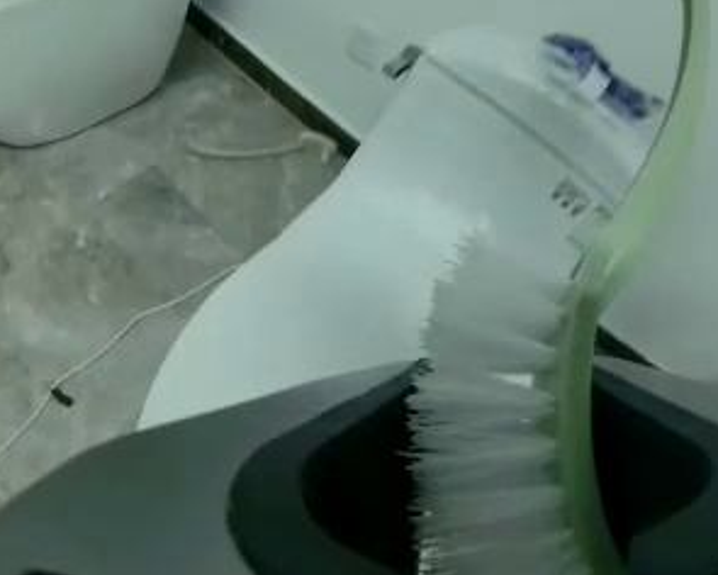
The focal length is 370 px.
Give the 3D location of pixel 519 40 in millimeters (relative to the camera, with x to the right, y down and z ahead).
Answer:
(196, -325, 377)

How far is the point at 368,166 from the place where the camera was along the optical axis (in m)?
0.518

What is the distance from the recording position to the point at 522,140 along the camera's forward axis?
1.277ft

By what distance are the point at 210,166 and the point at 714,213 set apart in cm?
121.0

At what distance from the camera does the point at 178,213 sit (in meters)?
0.890

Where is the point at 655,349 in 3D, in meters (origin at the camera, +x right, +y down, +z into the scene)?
(0.887, 0.254, 0.920)

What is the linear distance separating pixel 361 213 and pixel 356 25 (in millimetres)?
527

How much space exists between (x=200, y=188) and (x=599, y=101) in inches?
35.65

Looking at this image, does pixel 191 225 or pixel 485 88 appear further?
pixel 191 225

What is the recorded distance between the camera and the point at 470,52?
0.360 meters

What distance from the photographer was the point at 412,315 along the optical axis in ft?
1.497

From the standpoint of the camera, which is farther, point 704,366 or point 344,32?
point 704,366

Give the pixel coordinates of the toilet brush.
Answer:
(502, 498)

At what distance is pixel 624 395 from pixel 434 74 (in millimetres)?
421

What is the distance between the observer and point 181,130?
95.8cm

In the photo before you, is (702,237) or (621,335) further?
(621,335)

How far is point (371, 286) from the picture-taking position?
0.463 metres

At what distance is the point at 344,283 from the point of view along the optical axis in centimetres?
45.7
